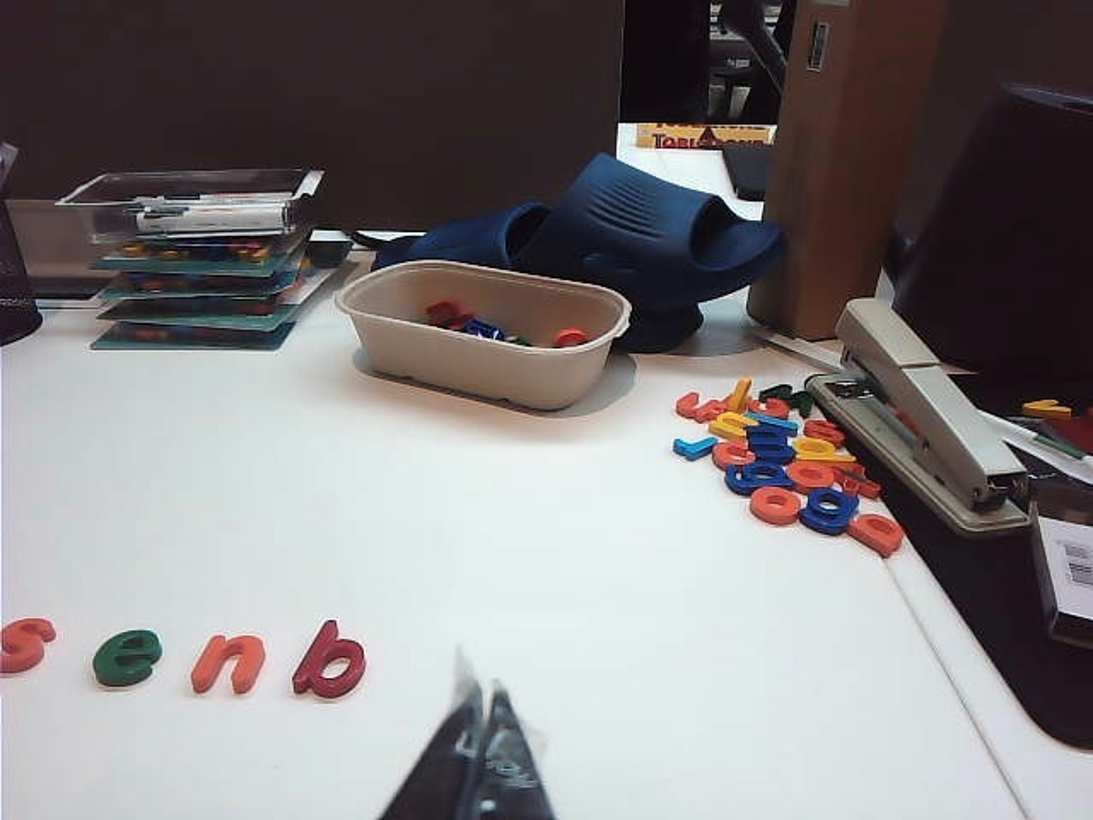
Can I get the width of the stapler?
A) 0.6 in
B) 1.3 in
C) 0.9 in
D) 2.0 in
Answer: D)
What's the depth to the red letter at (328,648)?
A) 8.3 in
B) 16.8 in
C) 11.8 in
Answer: C)
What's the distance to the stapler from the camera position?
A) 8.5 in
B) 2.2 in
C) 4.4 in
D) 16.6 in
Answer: D)
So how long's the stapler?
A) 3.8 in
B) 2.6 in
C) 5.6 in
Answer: C)
